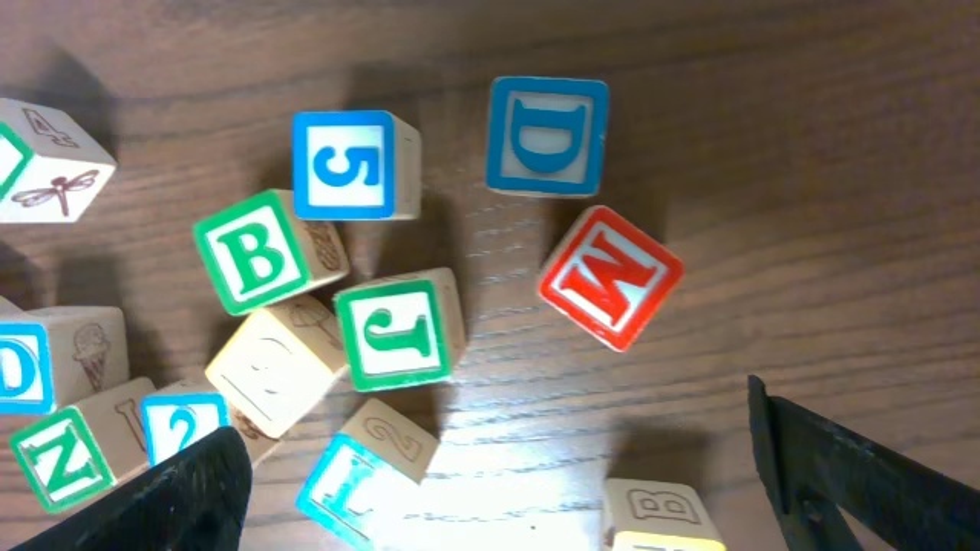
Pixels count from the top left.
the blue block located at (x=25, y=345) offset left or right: 0.15 metres to the left.
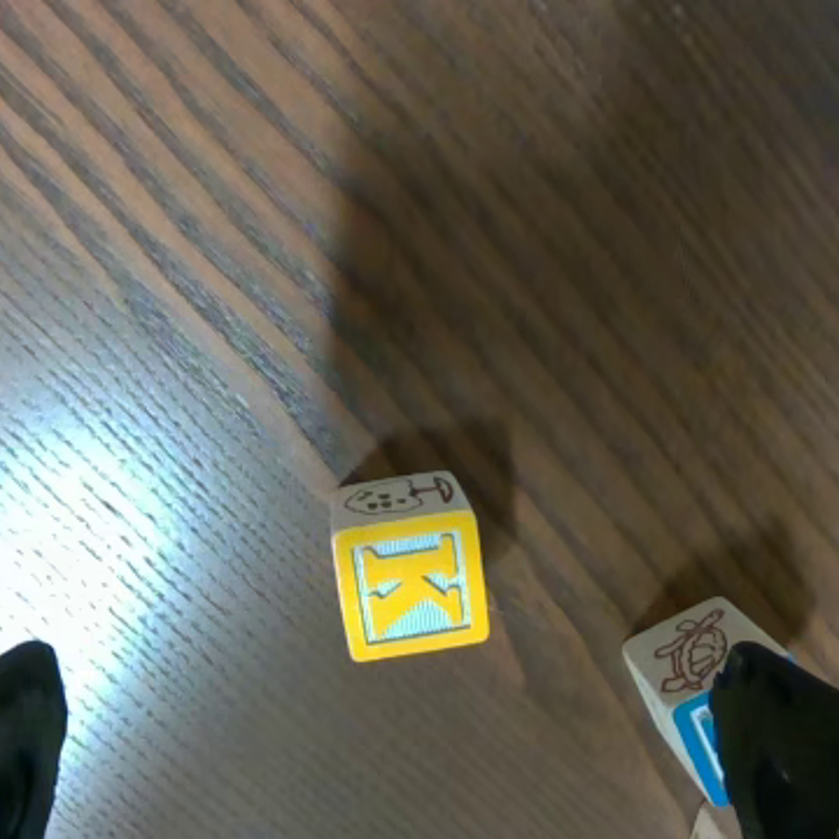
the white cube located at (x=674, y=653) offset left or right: 0.07 metres to the right.
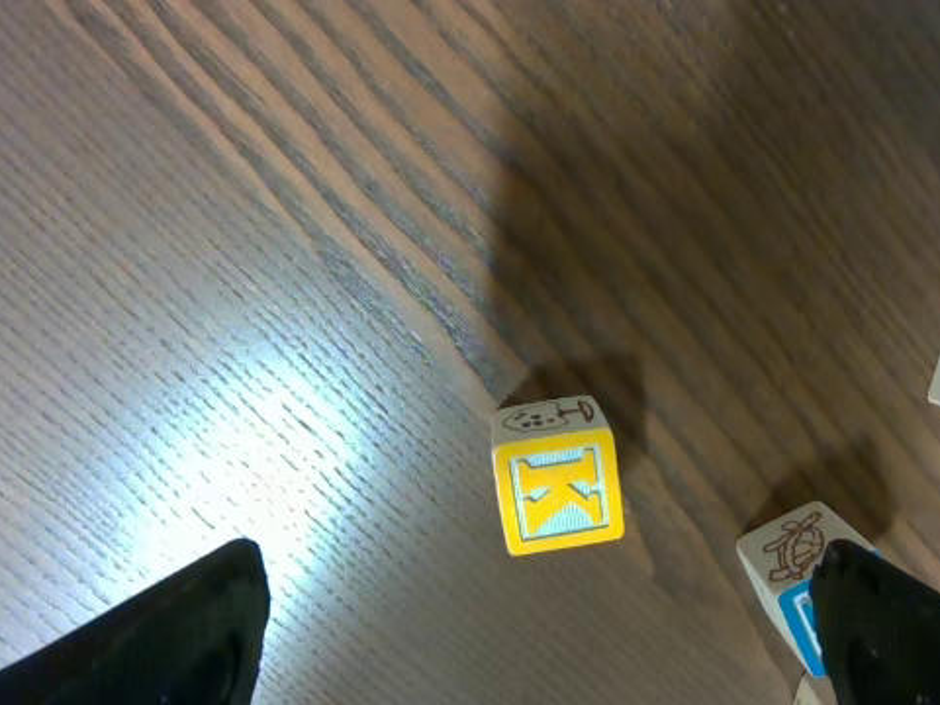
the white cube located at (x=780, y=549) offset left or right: 0.07 metres to the right.
